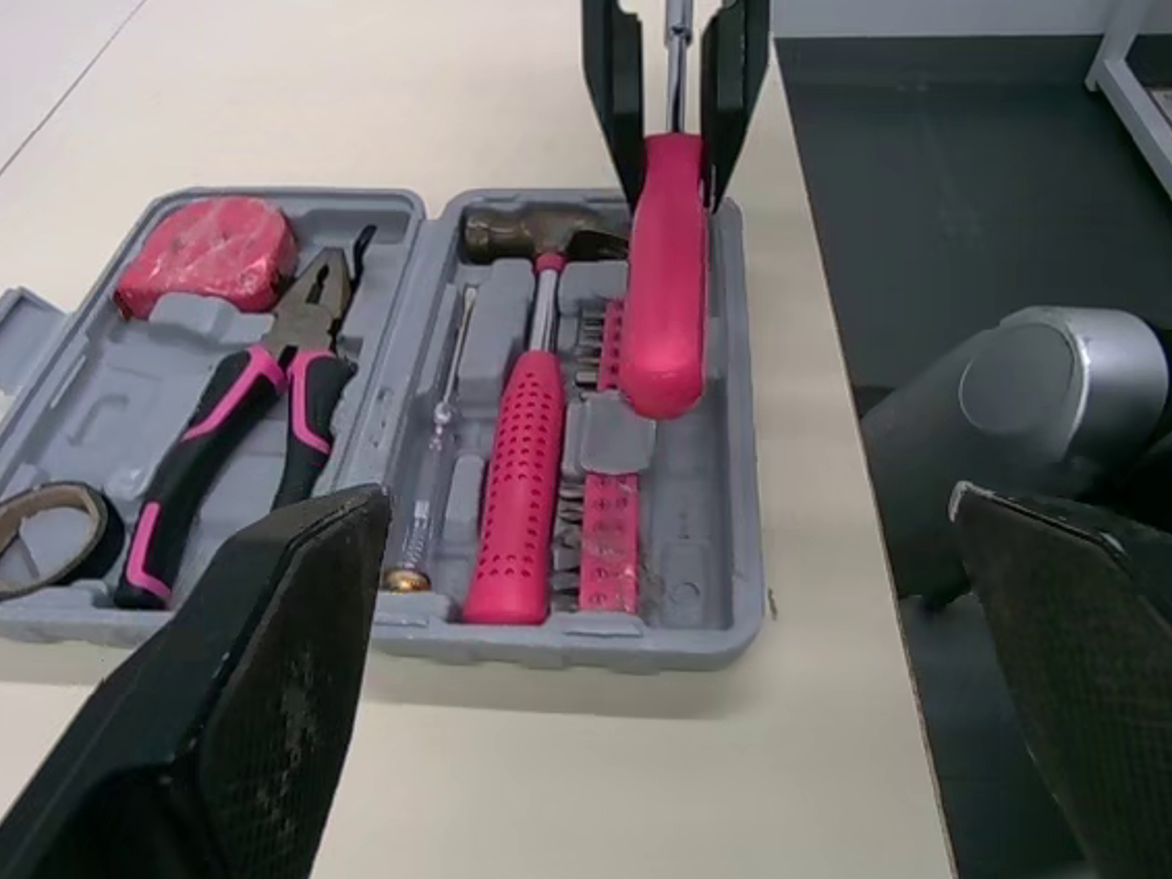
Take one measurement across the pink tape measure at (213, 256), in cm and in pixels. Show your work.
Real size ≈ 6.4 cm
Opposite edges: (132, 259), (297, 253)
Size in pixels = √((297 − 132)² + (259 − 253)²) = 165 px
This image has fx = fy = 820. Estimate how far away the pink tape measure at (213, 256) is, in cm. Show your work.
Distance from the camera = focal length × real size ÷ size in pixels = 820 × 6.4 ÷ 165 = 31.8 cm
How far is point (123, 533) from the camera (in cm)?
26.0
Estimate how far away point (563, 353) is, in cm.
29.6
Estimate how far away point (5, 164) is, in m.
0.409
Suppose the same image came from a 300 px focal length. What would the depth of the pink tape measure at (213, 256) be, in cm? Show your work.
Distance from the camera = focal length × real size ÷ size in pixels = 300 × 6.4 ÷ 165 = 11.6 cm
